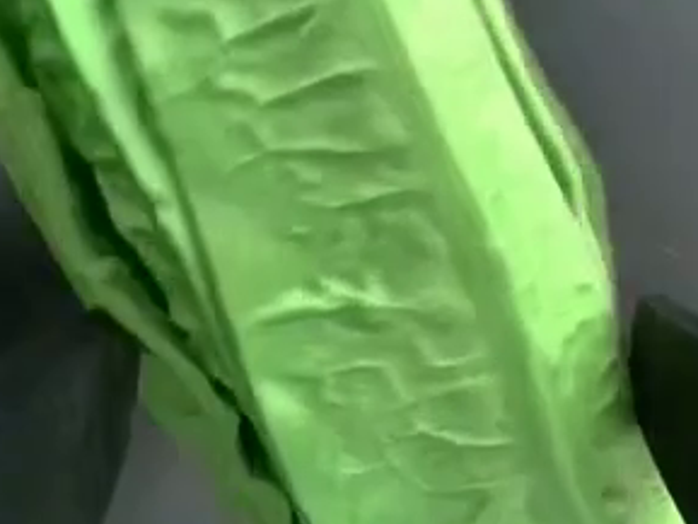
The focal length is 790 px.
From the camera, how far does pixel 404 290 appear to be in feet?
0.30

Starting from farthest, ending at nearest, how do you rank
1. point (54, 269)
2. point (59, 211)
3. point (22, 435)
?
point (54, 269) → point (59, 211) → point (22, 435)

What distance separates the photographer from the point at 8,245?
0.400 ft

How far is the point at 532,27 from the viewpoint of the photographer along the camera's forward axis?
0.14 metres

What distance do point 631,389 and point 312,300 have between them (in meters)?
0.05

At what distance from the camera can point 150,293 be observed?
0.321ft

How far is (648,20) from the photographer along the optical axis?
0.14 m

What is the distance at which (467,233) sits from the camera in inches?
3.56

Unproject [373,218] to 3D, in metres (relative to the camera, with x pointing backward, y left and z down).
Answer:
(-0.089, -0.003, -0.005)

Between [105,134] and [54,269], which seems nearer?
[105,134]

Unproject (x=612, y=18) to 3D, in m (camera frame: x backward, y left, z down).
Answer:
(-0.142, -0.048, -0.045)

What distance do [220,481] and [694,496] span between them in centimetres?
5.8

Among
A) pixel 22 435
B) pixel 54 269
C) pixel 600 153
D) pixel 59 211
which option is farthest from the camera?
pixel 600 153

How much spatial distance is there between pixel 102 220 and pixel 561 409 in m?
0.06

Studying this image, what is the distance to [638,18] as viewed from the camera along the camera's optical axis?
14.3cm

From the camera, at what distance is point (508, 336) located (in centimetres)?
9.2

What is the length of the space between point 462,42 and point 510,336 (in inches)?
1.40

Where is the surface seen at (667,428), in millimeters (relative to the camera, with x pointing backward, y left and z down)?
(-98, -39, 20)

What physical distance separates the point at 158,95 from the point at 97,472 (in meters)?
0.04

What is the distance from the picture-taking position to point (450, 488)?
9.4 cm

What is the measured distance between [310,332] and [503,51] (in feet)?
0.14

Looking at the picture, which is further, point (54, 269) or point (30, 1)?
point (54, 269)

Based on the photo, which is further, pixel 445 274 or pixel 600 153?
pixel 600 153
